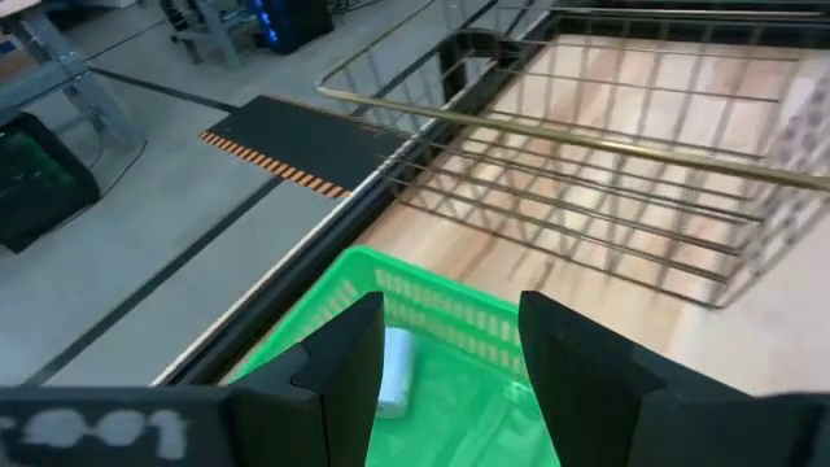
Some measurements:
How far in the gripper's pointing direction does the light-blue block located at (394, 370) lie beyond the fingertips? -> 8.7 cm
left or right of the gripper, the light-blue block located at (394, 370)? -> left
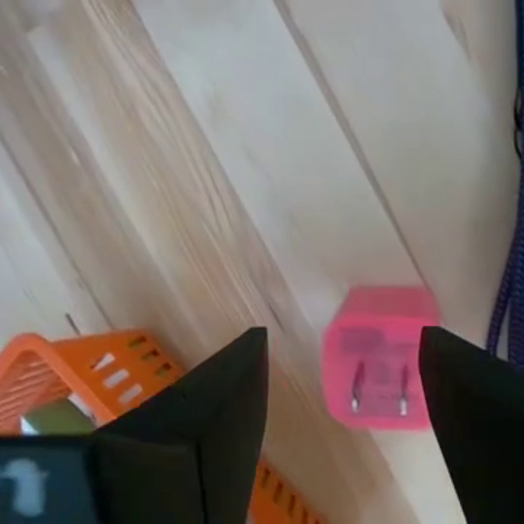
How far in the gripper's pointing direction does the small pink plug block located at (379, 363) lie beyond the fingertips? -> 2.2 cm
left or right of the gripper, the small pink plug block located at (379, 363)? -> right
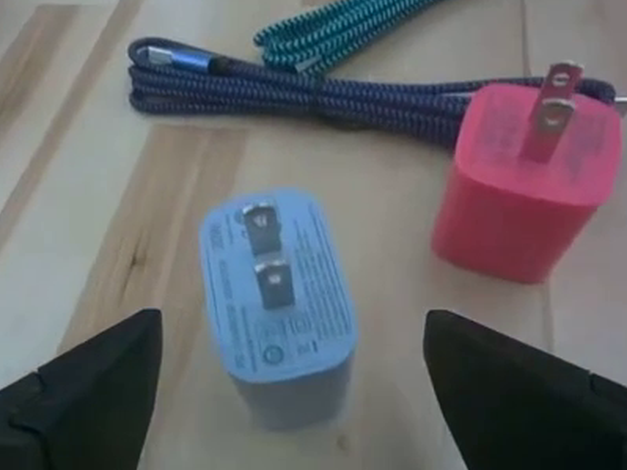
How far in the gripper's pointing direction does the pink block located at (524, 183) lie beyond the fingertips? -> 1.6 cm
left or right of the gripper, the pink block located at (524, 183)? -> right
